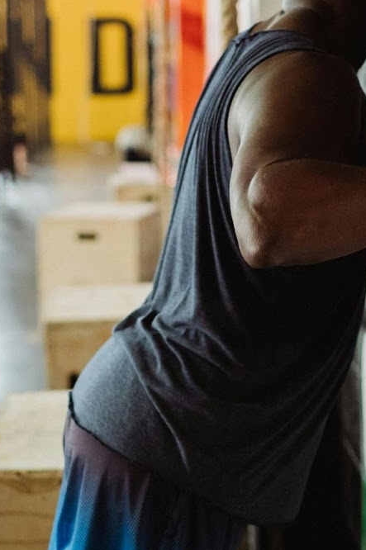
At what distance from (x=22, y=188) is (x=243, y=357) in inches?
539

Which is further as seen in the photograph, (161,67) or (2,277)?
(2,277)

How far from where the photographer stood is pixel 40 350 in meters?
6.40

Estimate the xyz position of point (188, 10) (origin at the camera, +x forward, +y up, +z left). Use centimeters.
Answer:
(603, 110, -3)

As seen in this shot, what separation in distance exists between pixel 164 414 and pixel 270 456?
16cm

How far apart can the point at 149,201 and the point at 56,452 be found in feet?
15.8

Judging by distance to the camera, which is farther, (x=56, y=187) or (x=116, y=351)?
(x=56, y=187)

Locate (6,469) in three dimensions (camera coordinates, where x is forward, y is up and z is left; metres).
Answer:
(2.57, -0.35, 0.32)

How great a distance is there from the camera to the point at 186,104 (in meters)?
5.89

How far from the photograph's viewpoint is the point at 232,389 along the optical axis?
1.77 m

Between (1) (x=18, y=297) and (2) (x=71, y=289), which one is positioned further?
(1) (x=18, y=297)

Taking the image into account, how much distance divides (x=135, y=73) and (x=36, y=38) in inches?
154

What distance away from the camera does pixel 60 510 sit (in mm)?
1848

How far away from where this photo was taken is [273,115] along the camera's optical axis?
61.1 inches

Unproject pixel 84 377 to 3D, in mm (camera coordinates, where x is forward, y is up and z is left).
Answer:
(1914, -139, 133)

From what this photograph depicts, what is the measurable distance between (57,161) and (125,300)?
49.2 ft

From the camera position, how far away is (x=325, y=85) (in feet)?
5.22

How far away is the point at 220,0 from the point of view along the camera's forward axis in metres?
2.93

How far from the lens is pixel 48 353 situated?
3947mm

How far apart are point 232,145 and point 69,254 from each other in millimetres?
4327

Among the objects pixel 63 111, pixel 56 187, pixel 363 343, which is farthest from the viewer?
pixel 63 111

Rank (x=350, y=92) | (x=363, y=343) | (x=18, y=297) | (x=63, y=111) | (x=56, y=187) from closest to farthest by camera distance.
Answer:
(x=350, y=92) → (x=363, y=343) → (x=18, y=297) → (x=56, y=187) → (x=63, y=111)

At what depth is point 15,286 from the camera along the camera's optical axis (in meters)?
8.49
